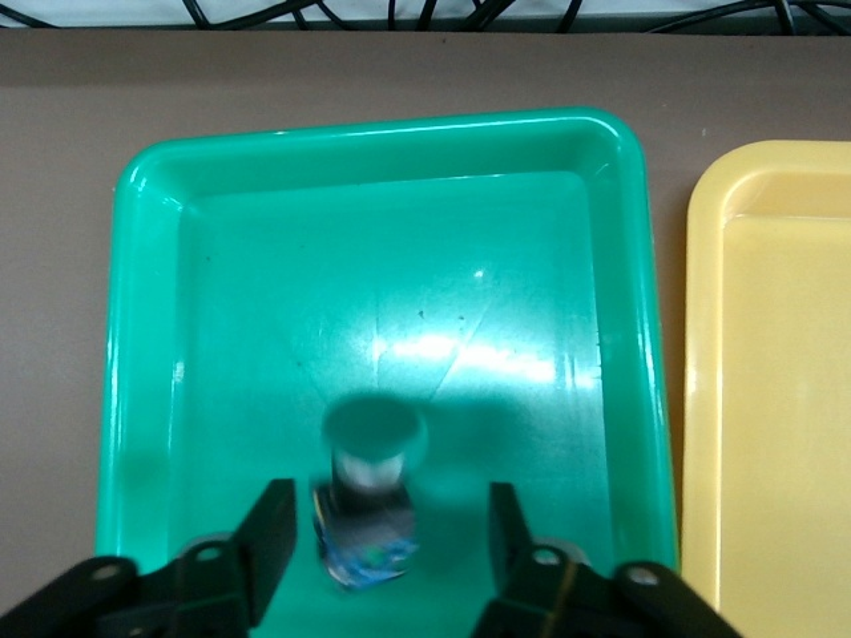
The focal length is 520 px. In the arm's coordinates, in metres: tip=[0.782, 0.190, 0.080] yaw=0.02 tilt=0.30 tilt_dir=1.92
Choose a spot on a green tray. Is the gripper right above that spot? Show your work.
Green tray: at (454, 265)
Spot straight below the gripper: (407, 493)
Gap right in the picture ~ 0.017 m
Gap up in the picture ~ 0.102 m
Picture right, in the arm's axes = (cos(yaw), sin(yaw)) = (cos(0.02), sin(0.02)) = (1.000, 0.020)
Picture up, in the arm's axes = (-sin(yaw), cos(yaw)) = (-0.020, 1.000)
Move = gap right * picture right + gap up * picture up = 0.017 * (1.000, 0.020) + 0.102 * (-0.020, 1.000) = (0.015, 0.102) m
Goal = tip + move = (0.782, 0.190) + (0.015, 0.102) = (0.797, 0.292) m
Distance to move = sqrt(0.015**2 + 0.102**2) = 0.103 m
Lined up (within 0.02 m)? 0.103 >= 0.02, so no
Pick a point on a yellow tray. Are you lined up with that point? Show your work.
Yellow tray: at (766, 495)
Spot straight below the gripper: (407, 493)
Gap right in the picture ~ 0.154 m
Gap up in the picture ~ -0.009 m
Picture right, in the arm's axes = (cos(yaw), sin(yaw)) = (cos(0.02), sin(0.02)) = (1.000, 0.020)
Picture up, in the arm's axes = (-sin(yaw), cos(yaw)) = (-0.020, 1.000)
Move = gap right * picture right + gap up * picture up = 0.154 * (1.000, 0.020) + (-0.009) * (-0.020, 1.000) = (0.154, -0.006) m
Goal = tip + move = (0.782, 0.190) + (0.154, -0.006) = (0.936, 0.184) m
Distance to move = sqrt(0.154**2 + (-0.006)**2) = 0.154 m
Lined up (within 0.02 m)? 0.154 >= 0.02, so no
